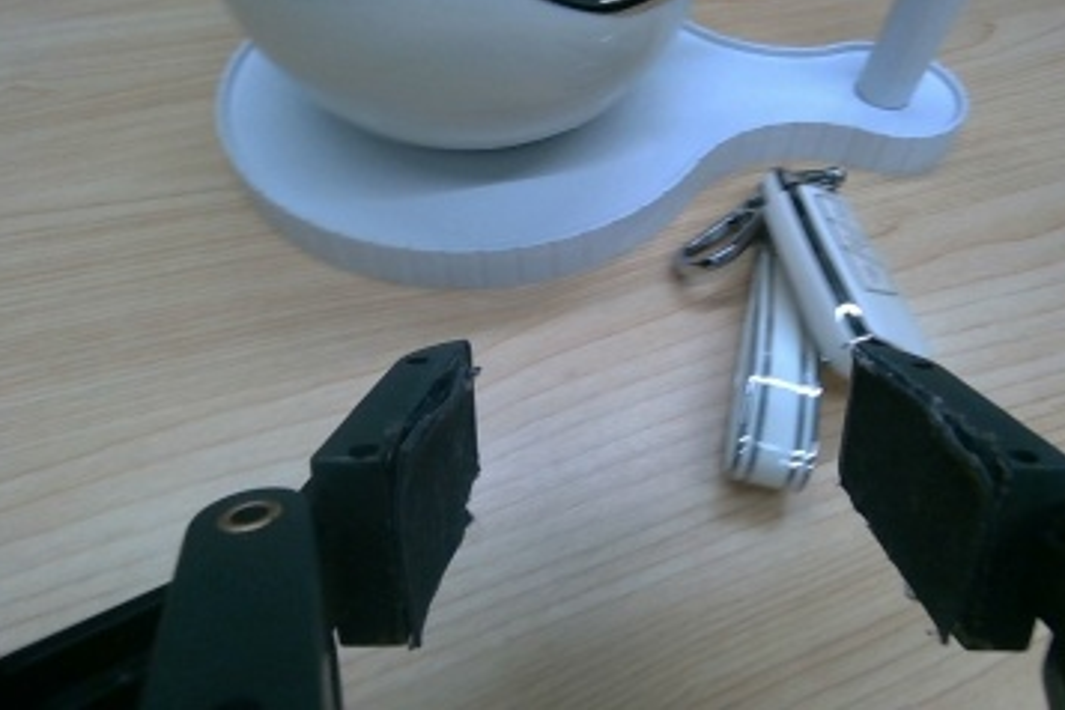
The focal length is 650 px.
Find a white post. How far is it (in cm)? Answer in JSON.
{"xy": [881, 76], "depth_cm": 22.0}
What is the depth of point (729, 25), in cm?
27.3
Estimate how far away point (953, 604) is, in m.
0.074
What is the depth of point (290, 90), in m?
0.212
